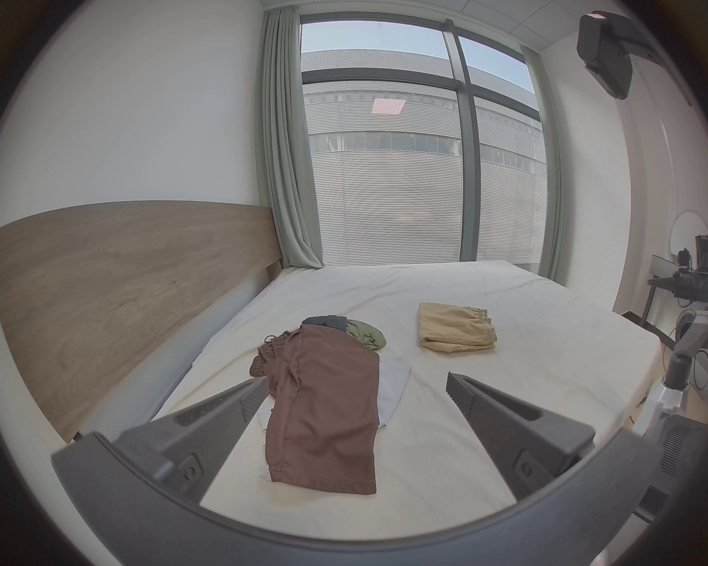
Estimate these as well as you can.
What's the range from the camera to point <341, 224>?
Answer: 146.5 cm
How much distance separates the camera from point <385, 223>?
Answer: 149.4 cm
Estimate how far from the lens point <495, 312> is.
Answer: 67.2 cm
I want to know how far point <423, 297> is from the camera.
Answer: 84.9 cm
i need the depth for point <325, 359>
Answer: 43.2 cm
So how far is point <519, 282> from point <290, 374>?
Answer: 135.0 cm
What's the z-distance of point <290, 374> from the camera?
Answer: 38.3 cm
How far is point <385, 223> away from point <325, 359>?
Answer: 129.5 cm
